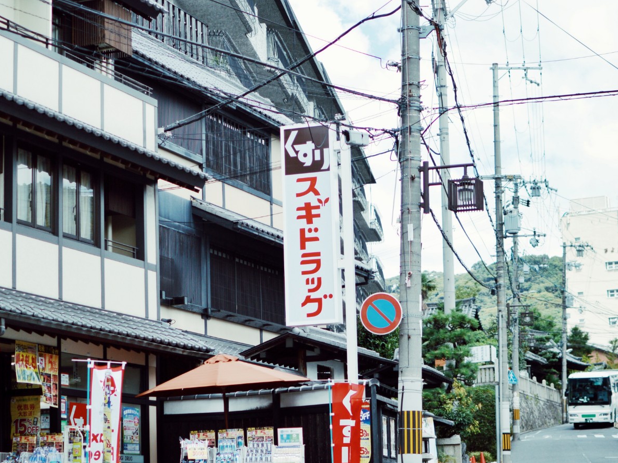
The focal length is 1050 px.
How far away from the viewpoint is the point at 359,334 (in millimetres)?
37980

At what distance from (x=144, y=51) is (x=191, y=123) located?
7.47ft

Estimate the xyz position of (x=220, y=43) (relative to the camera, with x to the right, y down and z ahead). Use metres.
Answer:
(-2.89, -6.18, 34.39)

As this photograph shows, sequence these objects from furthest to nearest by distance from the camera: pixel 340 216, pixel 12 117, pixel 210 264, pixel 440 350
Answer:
pixel 440 350 → pixel 210 264 → pixel 340 216 → pixel 12 117

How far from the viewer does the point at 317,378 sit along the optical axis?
990 inches

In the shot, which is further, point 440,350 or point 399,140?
point 440,350

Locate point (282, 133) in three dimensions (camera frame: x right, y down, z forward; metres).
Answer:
(-0.50, -1.83, 19.72)

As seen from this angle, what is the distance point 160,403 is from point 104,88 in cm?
643

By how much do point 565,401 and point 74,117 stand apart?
5784 centimetres

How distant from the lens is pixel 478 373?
46945 mm

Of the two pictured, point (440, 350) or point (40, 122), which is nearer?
point (40, 122)

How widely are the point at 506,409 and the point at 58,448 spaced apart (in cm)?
2410

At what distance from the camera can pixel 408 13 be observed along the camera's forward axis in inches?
724

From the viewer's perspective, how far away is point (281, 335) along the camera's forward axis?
22.3 m

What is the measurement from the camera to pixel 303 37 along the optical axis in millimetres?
41522

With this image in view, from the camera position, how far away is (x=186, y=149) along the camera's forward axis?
2596 centimetres

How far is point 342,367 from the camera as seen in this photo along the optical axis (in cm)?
2681

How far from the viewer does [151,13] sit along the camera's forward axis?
2339 cm

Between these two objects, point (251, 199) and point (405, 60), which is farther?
point (251, 199)

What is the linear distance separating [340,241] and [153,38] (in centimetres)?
1013

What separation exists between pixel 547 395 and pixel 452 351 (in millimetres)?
36840

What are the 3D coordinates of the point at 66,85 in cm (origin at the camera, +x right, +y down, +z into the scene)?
(-457, -275, 1975)

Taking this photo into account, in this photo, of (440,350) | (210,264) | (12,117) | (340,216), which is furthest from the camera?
(440,350)
